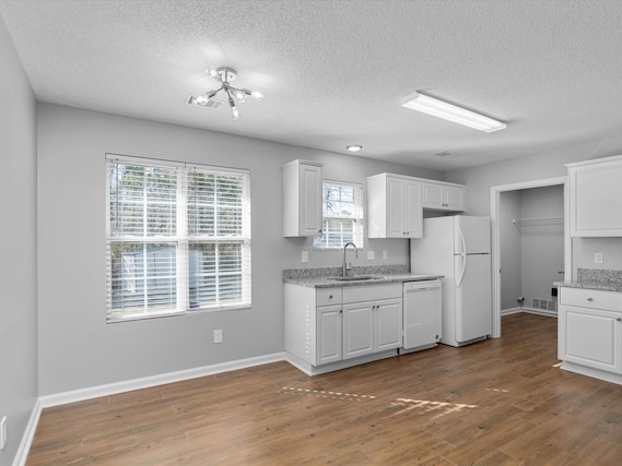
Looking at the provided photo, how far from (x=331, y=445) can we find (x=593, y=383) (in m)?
2.75

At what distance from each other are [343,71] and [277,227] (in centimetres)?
200

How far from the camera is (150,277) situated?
10.9 feet

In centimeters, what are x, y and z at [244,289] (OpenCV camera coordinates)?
(-73, 62, 386)

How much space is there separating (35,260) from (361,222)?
356cm

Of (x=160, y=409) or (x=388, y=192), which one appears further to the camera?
(x=388, y=192)

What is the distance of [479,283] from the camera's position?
4910 millimetres

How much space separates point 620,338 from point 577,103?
2.19 meters

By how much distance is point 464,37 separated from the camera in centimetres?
209

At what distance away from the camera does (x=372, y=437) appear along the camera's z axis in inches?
96.8

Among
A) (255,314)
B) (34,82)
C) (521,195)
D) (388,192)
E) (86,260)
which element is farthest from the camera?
(521,195)

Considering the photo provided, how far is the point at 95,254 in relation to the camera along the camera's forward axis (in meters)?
3.03

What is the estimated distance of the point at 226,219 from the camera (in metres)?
3.77

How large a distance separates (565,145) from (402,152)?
1.88 meters

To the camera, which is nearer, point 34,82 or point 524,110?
point 34,82

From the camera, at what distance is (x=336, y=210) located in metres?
4.64

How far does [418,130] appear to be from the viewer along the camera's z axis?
3807 millimetres

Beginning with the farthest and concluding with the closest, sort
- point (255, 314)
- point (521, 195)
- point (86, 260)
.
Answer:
point (521, 195) > point (255, 314) > point (86, 260)

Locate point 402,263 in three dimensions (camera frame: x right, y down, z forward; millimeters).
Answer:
(1337, 448, 5260)

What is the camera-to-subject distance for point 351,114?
3.30 metres

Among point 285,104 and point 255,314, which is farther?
point 255,314

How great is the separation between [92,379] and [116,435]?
79 cm

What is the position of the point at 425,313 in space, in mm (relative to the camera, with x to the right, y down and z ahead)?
(1431, 1013, 4509)
